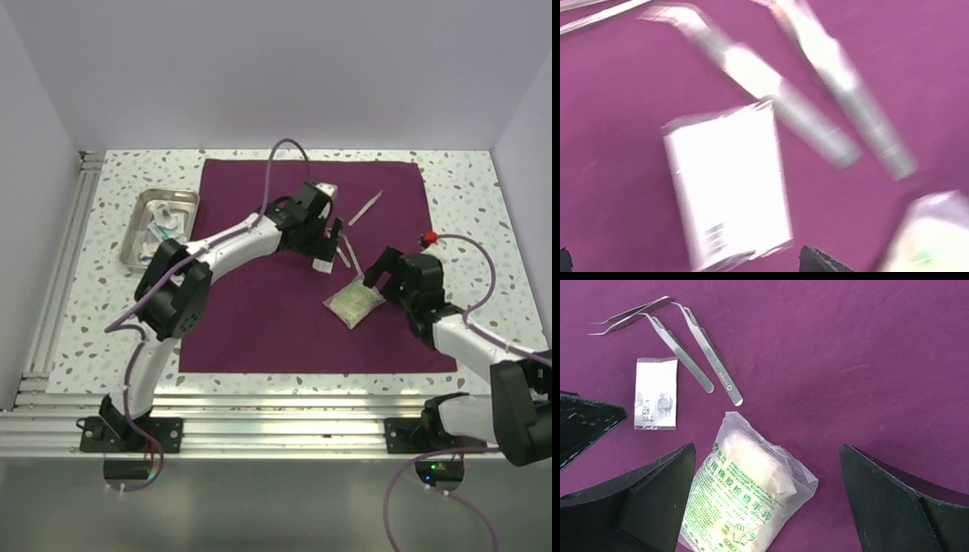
Quick one: fingertip distance to the straight tweezers at (623, 8)? Measure in cm. Number only.
10.4
Robot self-check: advance 10 centimeters in gripper direction; still short of the white sachet at (727, 190)?
No.
In which direction and by how much should the end effector translate sideways to align with the white sachet at (727, 190)? Measure in cm. Number only. Positive means right.
+1.8
